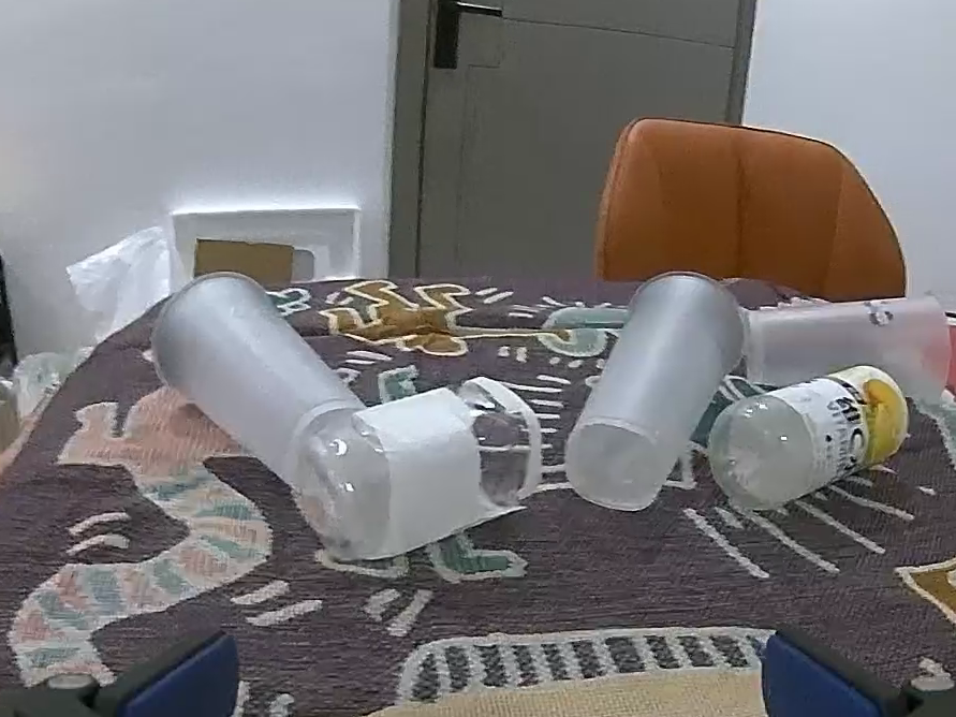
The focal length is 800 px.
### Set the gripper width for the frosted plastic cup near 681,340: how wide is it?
about 6.1cm

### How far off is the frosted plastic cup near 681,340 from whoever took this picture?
about 45.8cm

